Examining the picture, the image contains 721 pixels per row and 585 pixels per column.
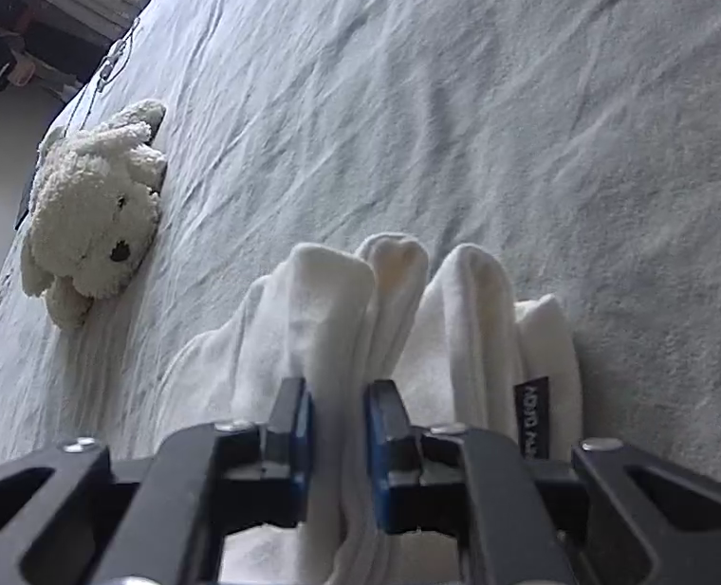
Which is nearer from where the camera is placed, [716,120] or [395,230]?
[716,120]

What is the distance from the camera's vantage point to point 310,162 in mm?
418

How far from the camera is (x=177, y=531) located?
0.248 feet

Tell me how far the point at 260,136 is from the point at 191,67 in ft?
1.20

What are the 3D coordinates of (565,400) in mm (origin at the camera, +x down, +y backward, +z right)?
(28, -172, 52)

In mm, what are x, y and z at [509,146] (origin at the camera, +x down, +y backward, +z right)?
(-57, -273, 60)

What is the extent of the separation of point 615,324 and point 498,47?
166 mm

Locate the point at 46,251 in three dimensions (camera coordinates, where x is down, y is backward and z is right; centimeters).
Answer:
(-3.4, -61.8, -29.5)

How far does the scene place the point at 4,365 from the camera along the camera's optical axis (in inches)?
41.14

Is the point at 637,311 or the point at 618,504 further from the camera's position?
the point at 637,311

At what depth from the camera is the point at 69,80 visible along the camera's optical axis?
257.2 cm

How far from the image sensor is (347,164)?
0.38 meters

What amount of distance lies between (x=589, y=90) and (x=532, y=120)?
0.092ft

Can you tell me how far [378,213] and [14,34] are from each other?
2.54 meters

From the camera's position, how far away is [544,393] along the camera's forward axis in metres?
0.17

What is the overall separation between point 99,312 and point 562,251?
548 mm

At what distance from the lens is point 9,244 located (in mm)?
2251

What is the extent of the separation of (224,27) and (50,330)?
42.6 centimetres

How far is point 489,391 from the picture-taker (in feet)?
0.55

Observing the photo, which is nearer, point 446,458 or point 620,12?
point 446,458

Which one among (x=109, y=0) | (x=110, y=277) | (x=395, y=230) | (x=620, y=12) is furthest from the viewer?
(x=109, y=0)

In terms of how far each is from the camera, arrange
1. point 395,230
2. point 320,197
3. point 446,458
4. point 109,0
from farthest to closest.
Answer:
point 109,0 → point 320,197 → point 395,230 → point 446,458

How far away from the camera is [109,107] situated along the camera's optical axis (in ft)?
4.00
